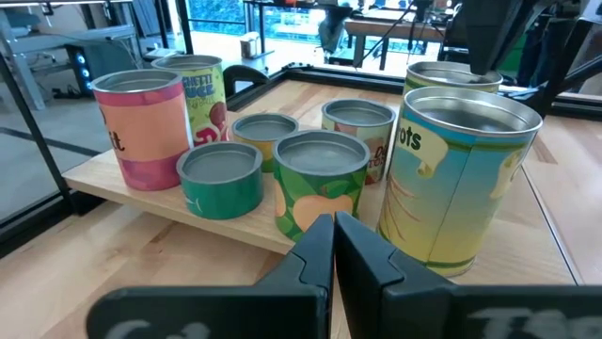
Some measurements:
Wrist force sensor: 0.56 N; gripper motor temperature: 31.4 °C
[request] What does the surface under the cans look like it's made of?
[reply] It looks like it's made of light-coloured wood.
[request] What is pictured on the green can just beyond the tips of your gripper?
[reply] It has a picture of round orange fruit, like peaches, with green leaves.
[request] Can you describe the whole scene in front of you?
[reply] Several colourful cans of different sizes stand on a wooden board on a light wooden tabletop, with my dark gripper fingers in the foreground. Behind them is a bright room with other tables, equipment and large windows.
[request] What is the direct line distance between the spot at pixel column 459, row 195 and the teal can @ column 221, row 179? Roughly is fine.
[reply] approx. 0.16 m
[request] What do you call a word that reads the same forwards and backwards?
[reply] A palindrome.
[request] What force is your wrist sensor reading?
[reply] My wrist sensor is reading 0.56 N.
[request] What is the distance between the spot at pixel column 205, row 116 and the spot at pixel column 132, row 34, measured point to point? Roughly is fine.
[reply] approx. 3.41 m
